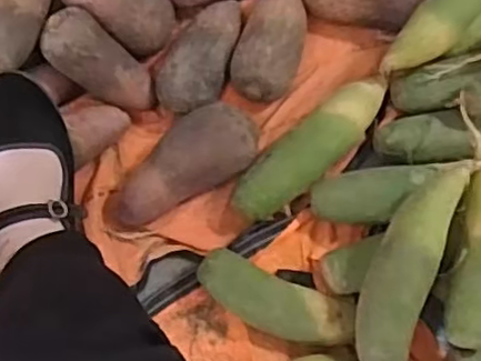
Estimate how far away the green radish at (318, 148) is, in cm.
71.6
